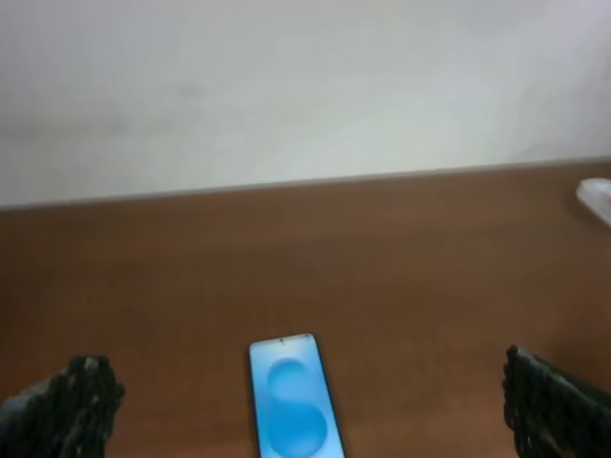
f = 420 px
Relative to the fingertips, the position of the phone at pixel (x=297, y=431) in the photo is lower.
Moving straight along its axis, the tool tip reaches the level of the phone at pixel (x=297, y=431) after 18.8cm.
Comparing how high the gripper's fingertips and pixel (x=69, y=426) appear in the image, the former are higher.
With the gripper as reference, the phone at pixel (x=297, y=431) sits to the left.
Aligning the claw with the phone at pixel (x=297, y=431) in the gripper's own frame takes 1.5cm left and 26.2cm down.
